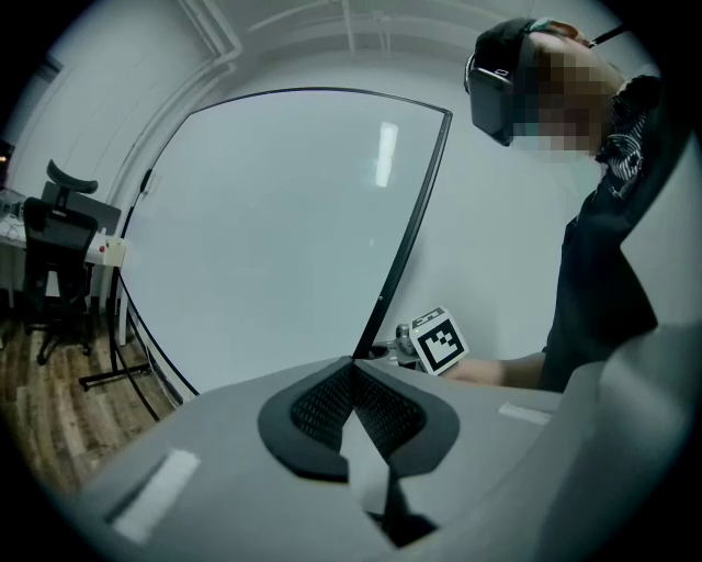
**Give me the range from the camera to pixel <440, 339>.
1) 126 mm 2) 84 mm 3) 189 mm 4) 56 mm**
3) 189 mm

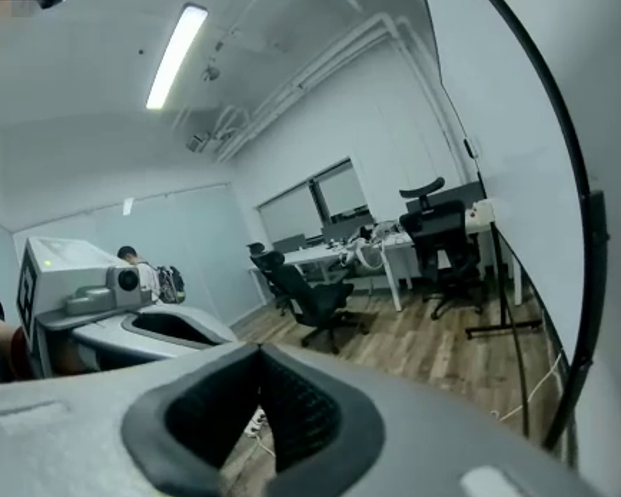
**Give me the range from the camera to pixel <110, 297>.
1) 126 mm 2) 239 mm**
1) 126 mm

